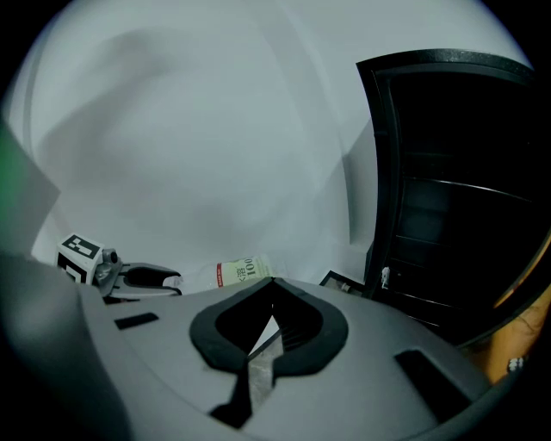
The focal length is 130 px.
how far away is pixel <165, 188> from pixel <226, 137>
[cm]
roughly 22.1cm

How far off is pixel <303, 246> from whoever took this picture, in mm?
roughly 630mm

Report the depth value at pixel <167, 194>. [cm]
roughly 26.9cm

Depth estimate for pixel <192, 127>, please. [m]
roughly 0.272m

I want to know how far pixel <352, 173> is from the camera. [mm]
roughly 515mm

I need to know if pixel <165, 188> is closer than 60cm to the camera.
yes

